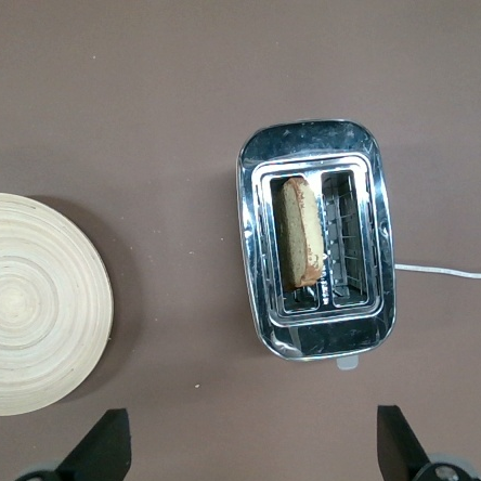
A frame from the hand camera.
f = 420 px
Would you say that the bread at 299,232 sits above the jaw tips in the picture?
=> Yes.
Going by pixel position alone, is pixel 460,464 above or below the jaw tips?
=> Pixel 460,464 appears below the jaw tips in the photo.
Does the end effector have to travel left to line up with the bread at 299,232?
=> No.
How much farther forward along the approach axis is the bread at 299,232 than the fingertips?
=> About 25.7 centimeters, forward only.
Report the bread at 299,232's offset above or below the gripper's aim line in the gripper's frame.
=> It's 5.9 centimeters up.
